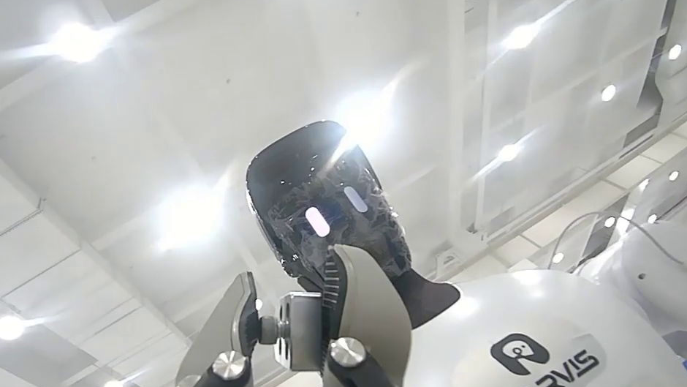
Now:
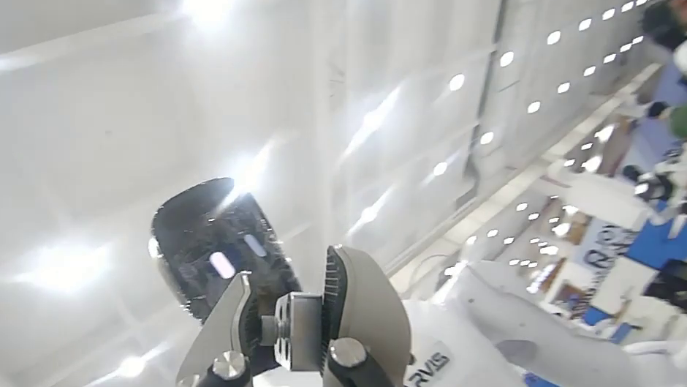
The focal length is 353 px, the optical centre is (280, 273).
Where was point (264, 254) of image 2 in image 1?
[366, 209]
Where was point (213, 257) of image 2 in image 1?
[309, 212]
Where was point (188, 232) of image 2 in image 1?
[284, 184]
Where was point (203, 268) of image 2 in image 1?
[298, 225]
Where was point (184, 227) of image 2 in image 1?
[280, 179]
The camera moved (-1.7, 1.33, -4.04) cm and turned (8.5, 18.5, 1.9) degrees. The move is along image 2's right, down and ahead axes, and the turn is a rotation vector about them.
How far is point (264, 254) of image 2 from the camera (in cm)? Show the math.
In image 1: (366, 209)
Lens distortion: small
Corrected for the turn = (366, 209) rotated by (-8.5, -18.5, -1.9) degrees = (248, 263)
Shift in x = 248 - 264 = -16 px
Pixels from centre = 248 - 280 = -32 px
Depth = (focal length × move right - pixels from centre × move ahead) / shift = (353 × (-1.7) - (-32) × (-4.04)) / (-16) = (-600.1 - 129.28) / (-16) = -729.38 / (-16) = 45.6 cm
